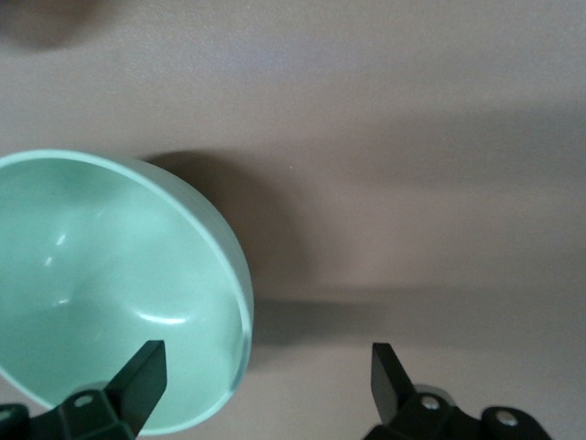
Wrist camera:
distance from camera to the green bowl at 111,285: 0.202 meters
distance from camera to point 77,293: 0.196 meters
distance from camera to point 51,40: 0.168 meters
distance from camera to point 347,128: 0.157 meters
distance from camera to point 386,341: 0.192 meters
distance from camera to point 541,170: 0.149 meters
